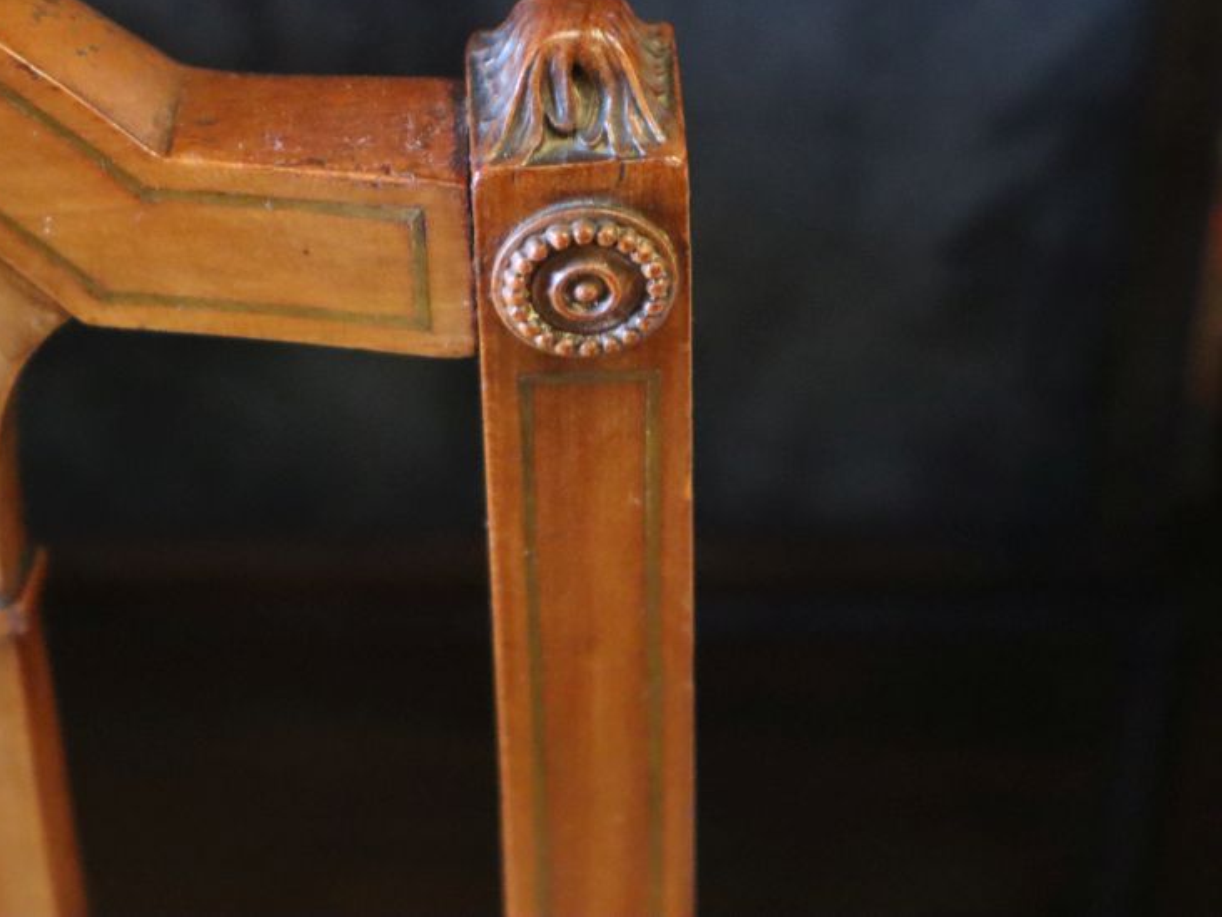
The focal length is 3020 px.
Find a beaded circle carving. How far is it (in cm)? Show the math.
Pixel: (585, 279)
Edges: (491, 289), (676, 269)
Size in the image = sqrt((676 - 491)**2 + (289 - 269)**2) = 186 px
True size ~ 3.1 cm
Depth = focal length * true size / size in the image = 3020 * 3.1 / 186 = 50.3 cm
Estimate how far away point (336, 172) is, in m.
0.51
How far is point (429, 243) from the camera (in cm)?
51.1
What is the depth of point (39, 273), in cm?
52.5
